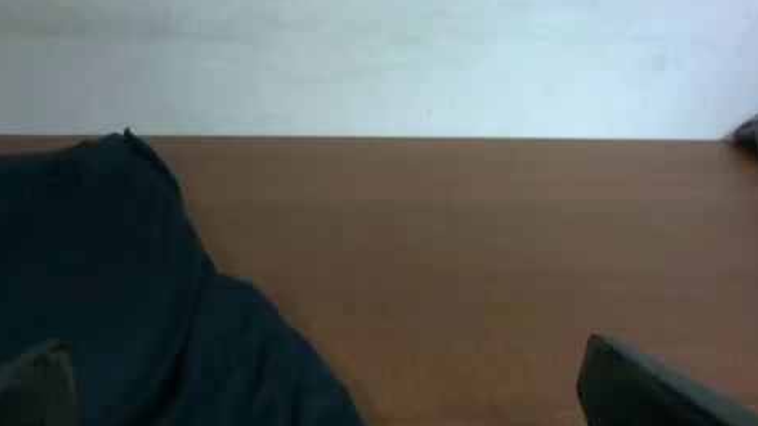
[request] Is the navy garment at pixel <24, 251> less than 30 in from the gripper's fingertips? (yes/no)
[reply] yes
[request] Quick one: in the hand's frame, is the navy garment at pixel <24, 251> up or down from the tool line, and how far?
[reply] 5.7 in down
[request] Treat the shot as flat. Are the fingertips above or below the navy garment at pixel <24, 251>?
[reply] below
